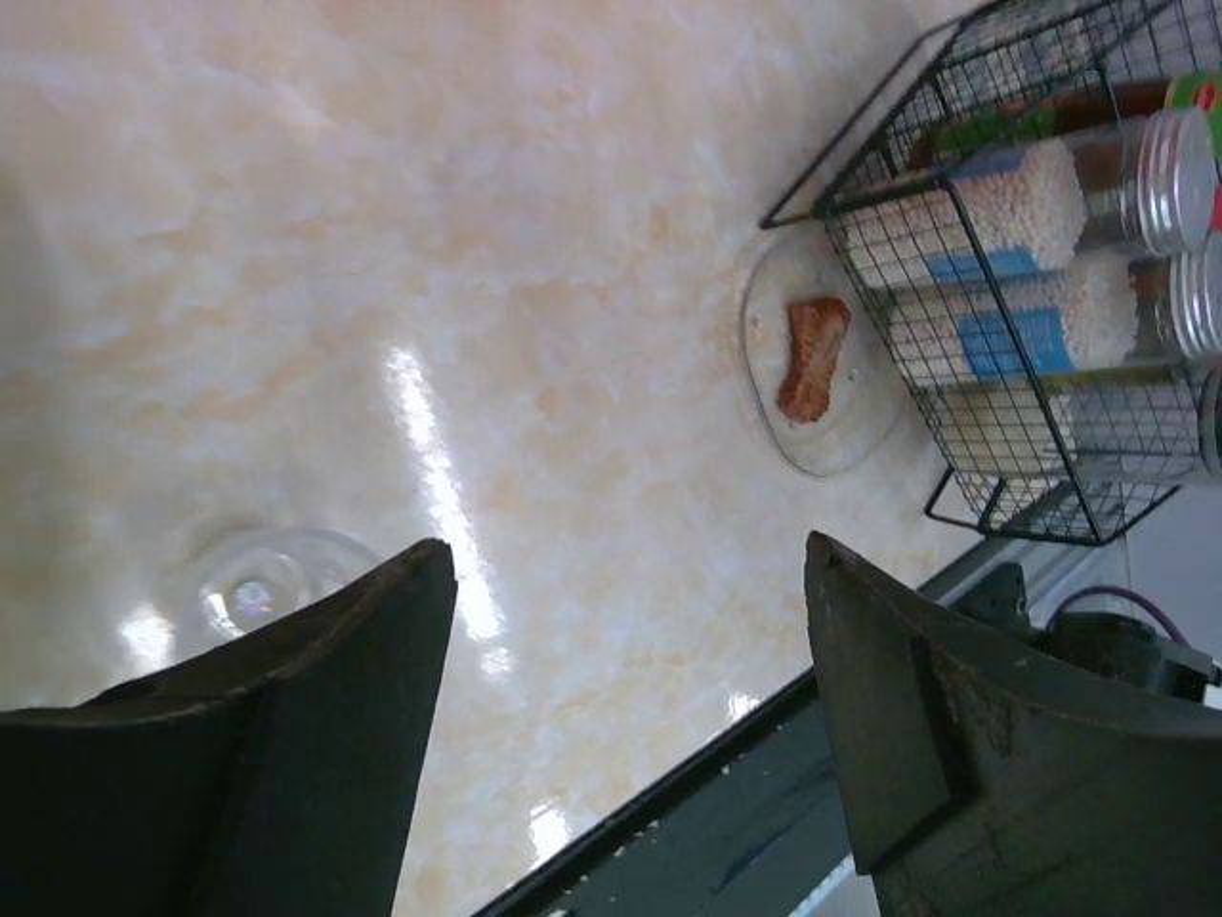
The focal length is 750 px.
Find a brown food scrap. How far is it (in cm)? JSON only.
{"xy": [821, 319], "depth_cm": 43.8}
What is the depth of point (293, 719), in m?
0.08
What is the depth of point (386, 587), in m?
0.11
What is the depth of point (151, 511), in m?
0.25
